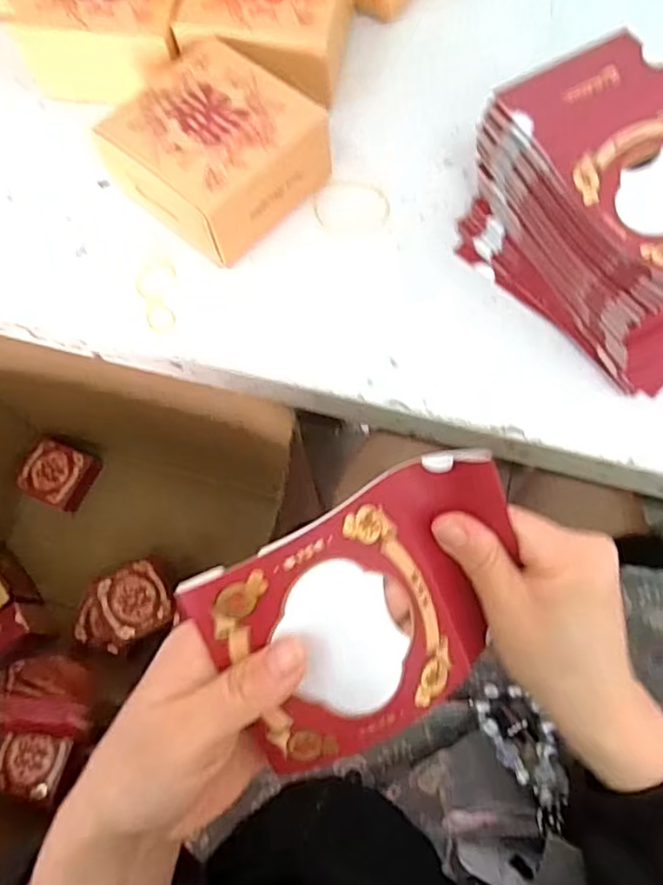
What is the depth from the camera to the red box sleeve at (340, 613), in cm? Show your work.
Opposite edges: (212, 664), (507, 503)
True size parallel to the image plane ≈ 13.8 cm
Apparent size = √((507 - 212)² + (664 - 503)²) = 336 px
Focal length ≈ 610 px
Depth = focal length · true size / apparent size = 610 · 13.8 / 336 = 25.1 cm
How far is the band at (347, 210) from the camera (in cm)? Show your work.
Opposite edges: (313, 207), (390, 208)
True size parallel to the image plane ≈ 5.0 cm
Apparent size = √((390 - 313)² + (208 - 207)²) = 77 px
Depth = focal length · true size / apparent size = 610 · 5.0 / 77 = 39.6 cm
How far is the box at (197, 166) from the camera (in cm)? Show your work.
Opposite edges: (149, 212), (293, 87)
True size parallel to the image plane ≈ 11.8 cm
Apparent size = √((293 - 149)² + (212 - 87)²) = 191 px
Depth = focal length · true size / apparent size = 610 · 11.8 / 191 = 37.7 cm
